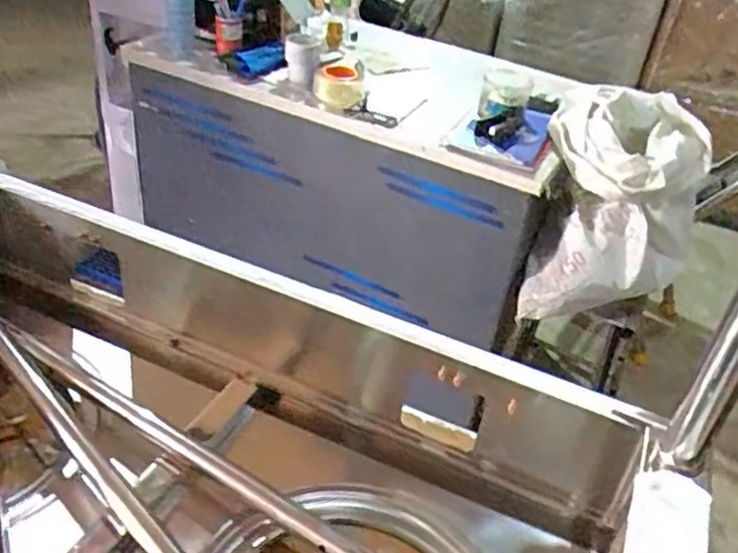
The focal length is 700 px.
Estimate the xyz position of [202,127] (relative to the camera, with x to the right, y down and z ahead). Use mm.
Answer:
(-430, -384, 1819)

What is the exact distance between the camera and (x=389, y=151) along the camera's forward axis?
1.559 m

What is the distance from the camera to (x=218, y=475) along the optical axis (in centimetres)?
84.5

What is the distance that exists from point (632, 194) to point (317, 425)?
832 mm

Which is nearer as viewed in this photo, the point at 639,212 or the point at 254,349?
the point at 254,349

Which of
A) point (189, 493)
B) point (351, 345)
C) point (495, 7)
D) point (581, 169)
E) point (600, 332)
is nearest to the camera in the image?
point (189, 493)

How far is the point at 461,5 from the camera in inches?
103.21

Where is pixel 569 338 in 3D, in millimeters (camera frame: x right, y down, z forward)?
(711, 221, 2501)

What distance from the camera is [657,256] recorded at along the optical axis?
1489mm

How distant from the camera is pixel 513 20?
272.0cm

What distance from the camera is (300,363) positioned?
98.8cm

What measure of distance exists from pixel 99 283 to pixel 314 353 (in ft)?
1.110

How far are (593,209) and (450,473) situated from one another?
0.793 meters

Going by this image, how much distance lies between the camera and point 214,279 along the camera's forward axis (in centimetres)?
92.0

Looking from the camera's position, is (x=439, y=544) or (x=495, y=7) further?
(x=495, y=7)

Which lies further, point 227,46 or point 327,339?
point 227,46

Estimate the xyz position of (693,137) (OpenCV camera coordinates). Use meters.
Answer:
(0.691, -0.295, 1.501)

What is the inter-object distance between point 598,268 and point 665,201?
0.194m

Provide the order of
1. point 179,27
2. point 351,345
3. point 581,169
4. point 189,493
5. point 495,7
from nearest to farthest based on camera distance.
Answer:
point 189,493
point 351,345
point 581,169
point 179,27
point 495,7

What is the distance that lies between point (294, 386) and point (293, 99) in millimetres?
840

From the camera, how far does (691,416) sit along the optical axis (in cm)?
65.6

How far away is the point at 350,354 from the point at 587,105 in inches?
35.09

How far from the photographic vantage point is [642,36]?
8.690 feet
